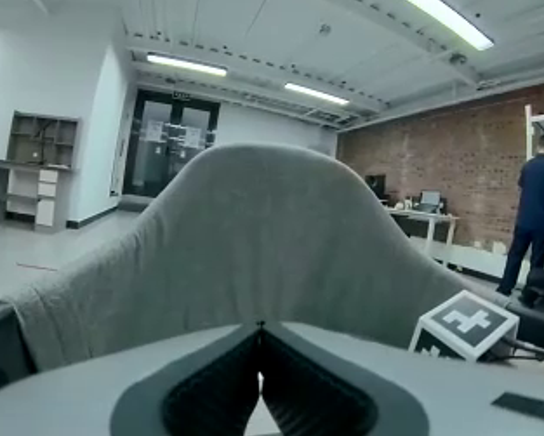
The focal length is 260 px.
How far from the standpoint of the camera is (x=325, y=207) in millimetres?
361

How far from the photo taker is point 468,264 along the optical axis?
3271mm

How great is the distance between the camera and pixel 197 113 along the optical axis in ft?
13.862

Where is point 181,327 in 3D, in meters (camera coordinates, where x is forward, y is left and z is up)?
(0.281, 0.102, -0.127)

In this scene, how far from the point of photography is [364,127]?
17.585ft

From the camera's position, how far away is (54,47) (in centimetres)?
220.9

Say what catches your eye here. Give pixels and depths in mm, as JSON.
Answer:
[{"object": "backrest", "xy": [254, 235], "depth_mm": 334}]

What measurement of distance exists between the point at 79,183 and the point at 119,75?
1838 millimetres

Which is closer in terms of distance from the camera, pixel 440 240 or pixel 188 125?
pixel 440 240

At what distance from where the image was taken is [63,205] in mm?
2494

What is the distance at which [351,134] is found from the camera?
5.763m

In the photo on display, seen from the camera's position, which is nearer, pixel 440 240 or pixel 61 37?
pixel 61 37

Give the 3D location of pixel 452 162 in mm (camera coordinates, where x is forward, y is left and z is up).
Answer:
(3546, -2784, 802)

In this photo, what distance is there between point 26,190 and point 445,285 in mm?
3659

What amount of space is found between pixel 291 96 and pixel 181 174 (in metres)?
4.595

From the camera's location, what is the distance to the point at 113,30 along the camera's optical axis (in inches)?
98.91

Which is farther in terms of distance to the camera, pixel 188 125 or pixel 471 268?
pixel 188 125

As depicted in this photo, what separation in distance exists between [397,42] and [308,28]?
1167 mm
